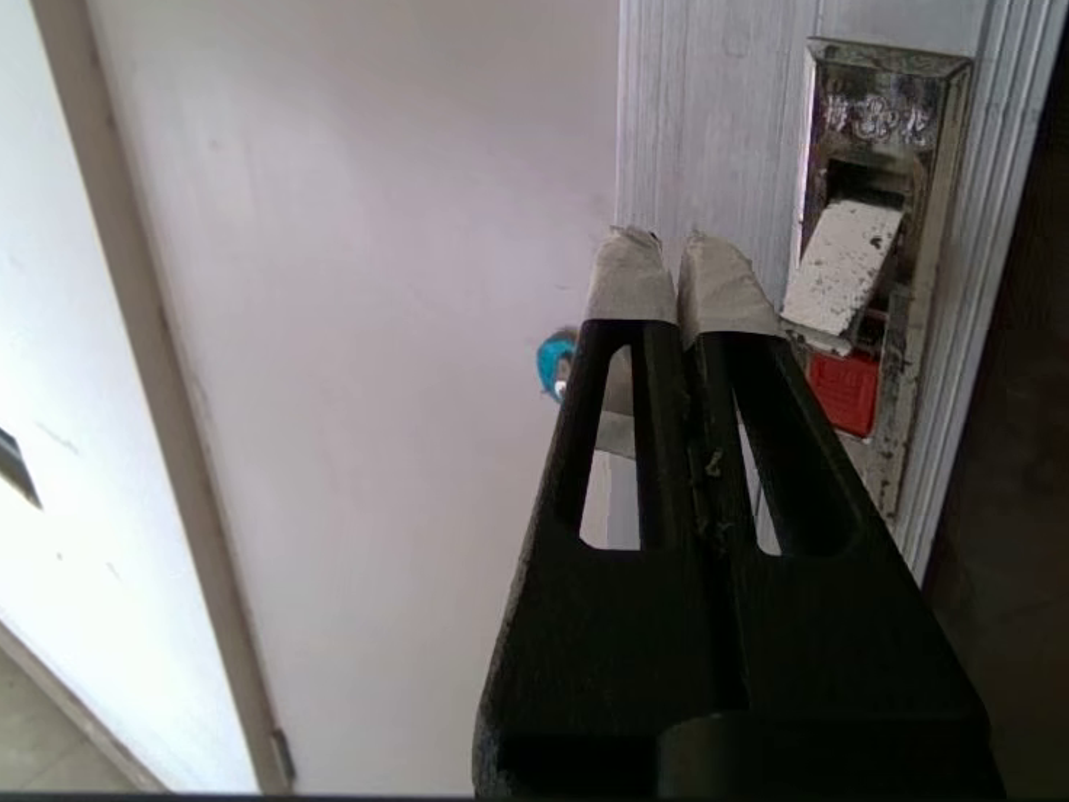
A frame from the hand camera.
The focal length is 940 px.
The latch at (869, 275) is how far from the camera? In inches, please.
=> Around 7 in
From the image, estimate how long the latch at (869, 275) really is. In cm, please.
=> Around 3 cm
